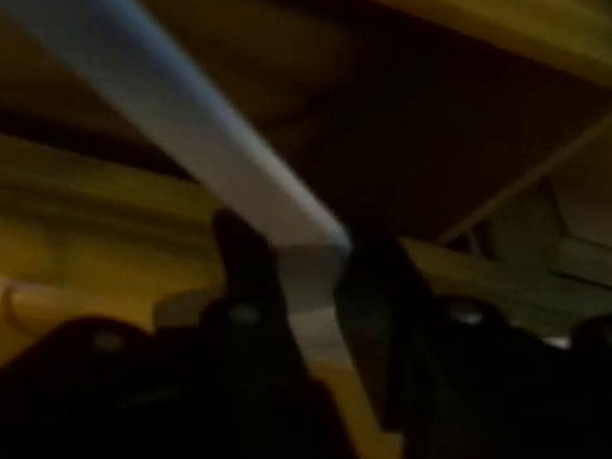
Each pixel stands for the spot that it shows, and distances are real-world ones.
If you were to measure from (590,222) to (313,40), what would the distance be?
0.21m

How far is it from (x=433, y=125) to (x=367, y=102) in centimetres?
6.3

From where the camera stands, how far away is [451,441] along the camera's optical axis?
12.3 centimetres

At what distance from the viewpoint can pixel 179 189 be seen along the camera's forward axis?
426mm

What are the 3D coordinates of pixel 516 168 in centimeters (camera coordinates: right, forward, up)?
(10.5, 51.4, 3.2)

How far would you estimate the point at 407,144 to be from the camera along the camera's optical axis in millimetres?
574

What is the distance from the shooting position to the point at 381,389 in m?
0.15

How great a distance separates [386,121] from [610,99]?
15.1 cm

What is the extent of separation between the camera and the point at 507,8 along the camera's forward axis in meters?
0.40

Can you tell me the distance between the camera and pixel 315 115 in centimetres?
62.3

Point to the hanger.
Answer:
[76, 1]

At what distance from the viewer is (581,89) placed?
48.2cm

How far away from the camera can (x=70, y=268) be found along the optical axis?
0.32 meters

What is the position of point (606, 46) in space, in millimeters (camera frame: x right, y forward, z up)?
(125, 429, 79)
